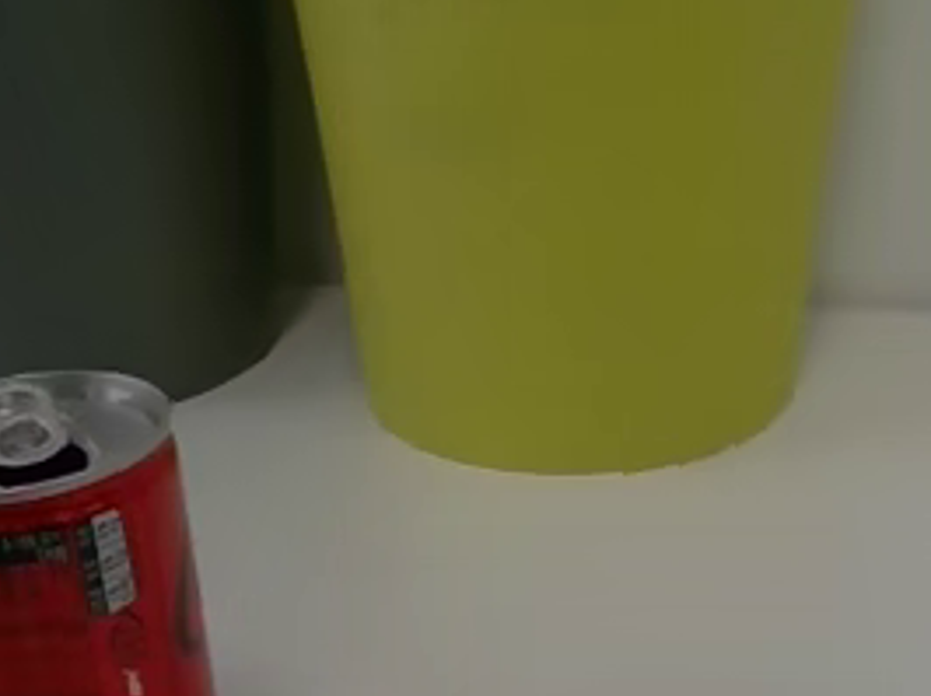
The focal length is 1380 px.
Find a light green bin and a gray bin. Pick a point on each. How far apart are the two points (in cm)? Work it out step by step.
Light green bin: at (579, 47), depth ≈ 37.6 cm
Gray bin: at (5, 47), depth ≈ 43.6 cm
Offset across the image ≈ 17.7 cm
Depth offset = 43.6 − 37.6 = 6.0 cm
Distance = √(offset across the image² + depth offset²) = √(17.7² + 6.0²) = 18.7 cm
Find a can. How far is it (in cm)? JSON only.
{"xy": [57, 655], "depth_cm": 23.7}
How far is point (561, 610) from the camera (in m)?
0.376
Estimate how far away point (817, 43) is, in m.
0.406
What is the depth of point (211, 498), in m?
0.450
